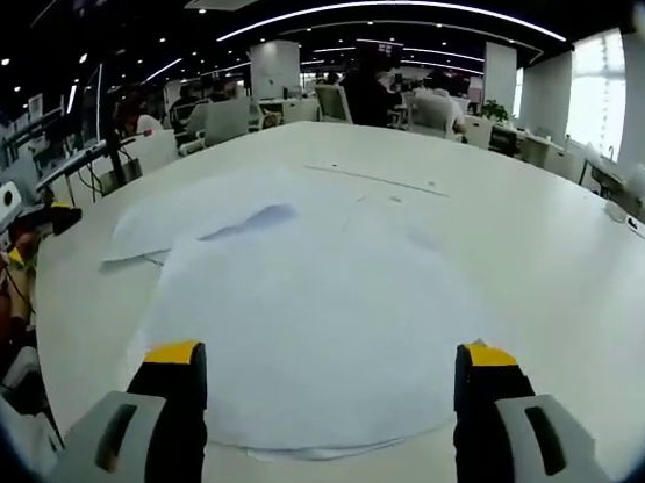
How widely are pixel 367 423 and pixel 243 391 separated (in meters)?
0.082

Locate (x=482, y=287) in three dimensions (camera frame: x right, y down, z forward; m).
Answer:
(0.159, 0.046, 0.203)

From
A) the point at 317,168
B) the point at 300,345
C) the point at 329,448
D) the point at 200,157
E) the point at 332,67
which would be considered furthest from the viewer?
the point at 332,67

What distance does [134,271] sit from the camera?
0.233m

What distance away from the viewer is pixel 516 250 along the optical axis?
0.246 m

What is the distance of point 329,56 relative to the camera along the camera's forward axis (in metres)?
4.607

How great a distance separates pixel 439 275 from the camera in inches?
8.66

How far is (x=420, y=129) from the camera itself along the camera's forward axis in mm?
2067

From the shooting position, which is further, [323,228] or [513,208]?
[513,208]

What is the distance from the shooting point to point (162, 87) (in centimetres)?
427.3

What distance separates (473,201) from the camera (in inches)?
14.03

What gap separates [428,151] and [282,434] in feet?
2.295

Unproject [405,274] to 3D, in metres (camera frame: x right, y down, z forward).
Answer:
(0.079, 0.032, 0.224)

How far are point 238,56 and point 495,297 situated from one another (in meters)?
6.462

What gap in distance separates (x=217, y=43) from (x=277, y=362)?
6518 millimetres

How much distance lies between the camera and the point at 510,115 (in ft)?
11.795

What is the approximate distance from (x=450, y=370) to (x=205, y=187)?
454 millimetres

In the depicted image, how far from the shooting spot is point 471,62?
3.943 m

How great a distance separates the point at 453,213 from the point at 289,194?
0.823ft

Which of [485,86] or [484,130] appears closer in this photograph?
[484,130]

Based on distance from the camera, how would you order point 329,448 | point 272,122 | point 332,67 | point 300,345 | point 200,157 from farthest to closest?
point 332,67 > point 272,122 > point 200,157 > point 300,345 > point 329,448

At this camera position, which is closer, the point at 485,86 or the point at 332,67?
the point at 485,86

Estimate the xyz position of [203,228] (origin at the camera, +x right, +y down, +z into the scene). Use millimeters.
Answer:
(-157, -17, 297)
